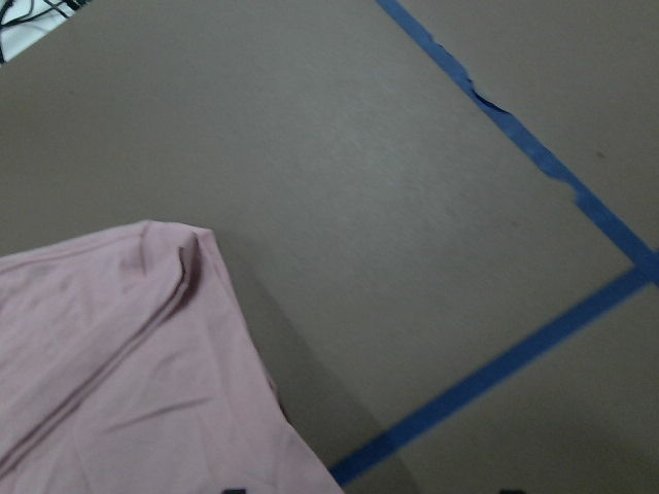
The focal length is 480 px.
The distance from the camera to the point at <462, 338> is 0.22 m.
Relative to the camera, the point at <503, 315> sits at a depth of 0.22 m.
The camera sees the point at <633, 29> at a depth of 0.26 m.
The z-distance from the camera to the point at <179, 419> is 0.24 m.
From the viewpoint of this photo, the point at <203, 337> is 0.26 m away.
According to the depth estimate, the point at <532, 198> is 0.24 m from the camera.
